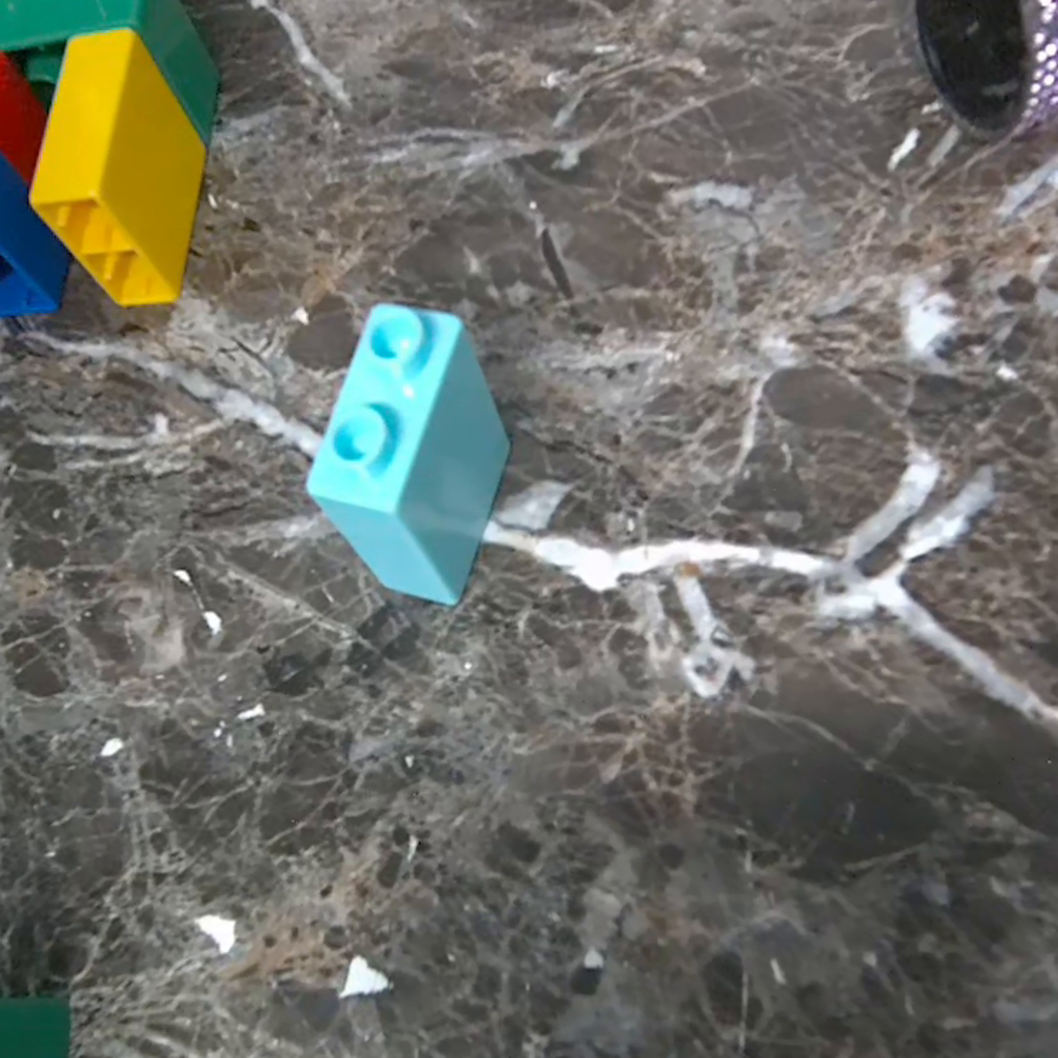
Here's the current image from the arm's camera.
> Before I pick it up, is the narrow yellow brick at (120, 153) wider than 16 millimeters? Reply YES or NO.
YES
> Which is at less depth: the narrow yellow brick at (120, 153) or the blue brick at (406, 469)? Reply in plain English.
In the comparison between the narrow yellow brick at (120, 153) and the blue brick at (406, 469), the closer to the camera is the blue brick.
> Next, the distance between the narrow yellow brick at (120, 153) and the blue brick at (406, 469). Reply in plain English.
Straight-line distance, the narrow yellow brick at (120, 153) to the blue brick at (406, 469): 10.3 centimeters.
